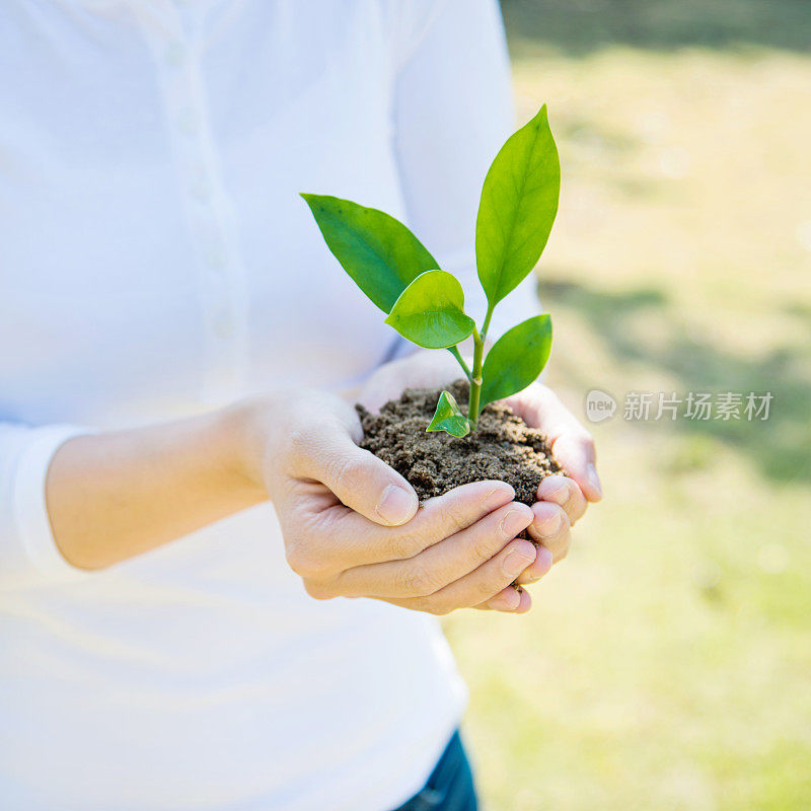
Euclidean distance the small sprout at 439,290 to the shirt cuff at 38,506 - 20.9 centimeters
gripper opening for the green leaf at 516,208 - 3.1 centimeters
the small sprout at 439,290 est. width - 11.7 centimeters
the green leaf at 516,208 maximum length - 8.7 centimeters
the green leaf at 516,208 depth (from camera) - 58.4 centimeters
